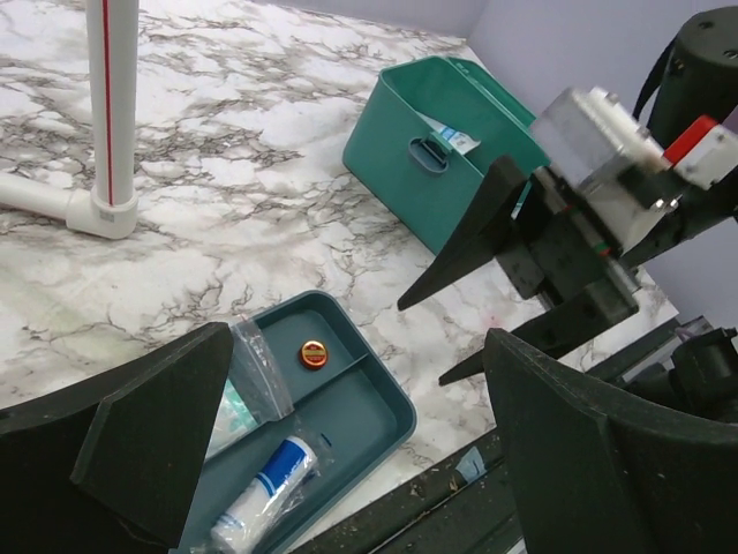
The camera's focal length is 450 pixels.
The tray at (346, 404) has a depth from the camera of 0.40 m.
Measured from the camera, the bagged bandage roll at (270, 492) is 0.31 m away.
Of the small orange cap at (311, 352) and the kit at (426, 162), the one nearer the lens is the small orange cap.
